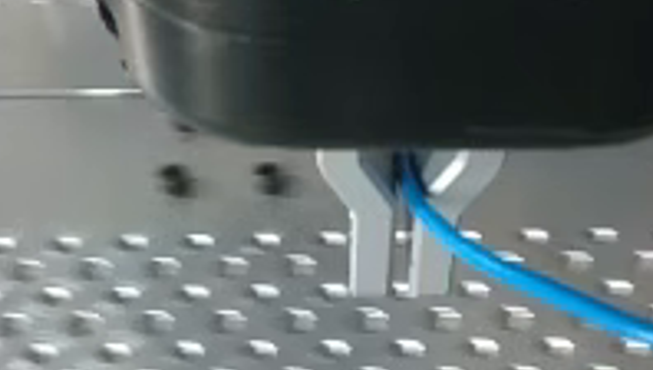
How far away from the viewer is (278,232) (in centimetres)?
30.1

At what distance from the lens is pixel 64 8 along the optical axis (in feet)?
1.268

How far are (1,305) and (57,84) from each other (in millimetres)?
98

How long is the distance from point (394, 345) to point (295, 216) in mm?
56

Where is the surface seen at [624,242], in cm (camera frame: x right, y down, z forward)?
(8.7, 1.7, 29.3)

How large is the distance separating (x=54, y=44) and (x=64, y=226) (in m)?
0.093

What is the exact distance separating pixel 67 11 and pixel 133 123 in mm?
73

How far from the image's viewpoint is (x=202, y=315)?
28.0 centimetres

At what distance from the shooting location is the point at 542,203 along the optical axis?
305 mm

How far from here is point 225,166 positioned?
1.057 ft

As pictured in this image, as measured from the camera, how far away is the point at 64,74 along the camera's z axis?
358 mm

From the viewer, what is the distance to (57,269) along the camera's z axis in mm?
294

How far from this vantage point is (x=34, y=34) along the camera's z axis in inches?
14.79

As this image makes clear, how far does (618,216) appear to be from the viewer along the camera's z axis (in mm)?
300

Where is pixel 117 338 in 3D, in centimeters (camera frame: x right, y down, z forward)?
(-5.8, 4.2, 27.5)

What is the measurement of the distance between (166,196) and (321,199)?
0.160 ft

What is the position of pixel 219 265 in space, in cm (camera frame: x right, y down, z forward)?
(-3.1, 2.4, 29.3)

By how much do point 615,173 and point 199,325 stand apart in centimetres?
13.7
